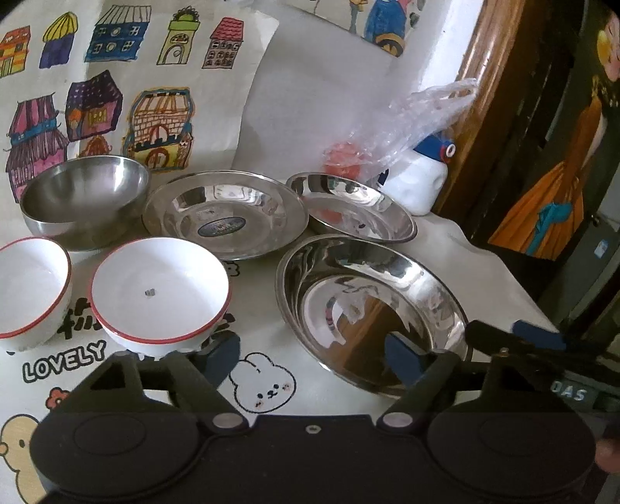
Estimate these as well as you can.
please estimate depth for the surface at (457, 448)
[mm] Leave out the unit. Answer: 45
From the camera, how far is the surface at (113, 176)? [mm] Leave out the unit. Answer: 219
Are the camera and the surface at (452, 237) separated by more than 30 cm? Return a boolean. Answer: true
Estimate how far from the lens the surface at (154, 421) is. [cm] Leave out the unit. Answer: 5.2
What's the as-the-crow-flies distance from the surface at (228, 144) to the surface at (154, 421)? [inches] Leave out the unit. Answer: 13.3
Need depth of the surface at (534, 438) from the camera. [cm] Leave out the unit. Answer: 4.1
